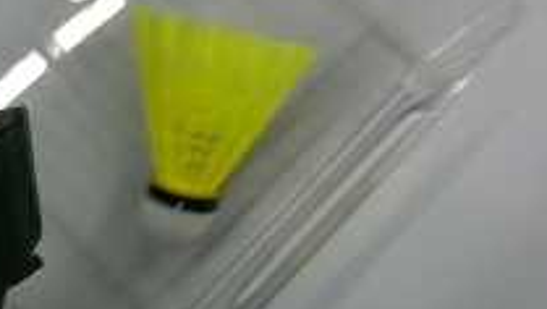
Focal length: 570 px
**Question:** Distance of point <181, 140> from the lens in millimetres?
**Answer:** Looks like 207 millimeters.

**Question:** what depth is point <485, 43> at
Answer in millimetres.
**Answer:** I'd estimate 237 millimeters.

**Question:** What is the depth value of point <297, 184> in millimetres?
**Answer:** Approximately 226 millimeters.

**Question:** What's the z-distance of point <108, 111> from the camera in millimetres?
**Answer:** About 220 millimeters from the camera.

**Question:** depth from camera for point <503, 64>
Answer in millimetres.
**Answer:** Somewhere near 238 millimeters.

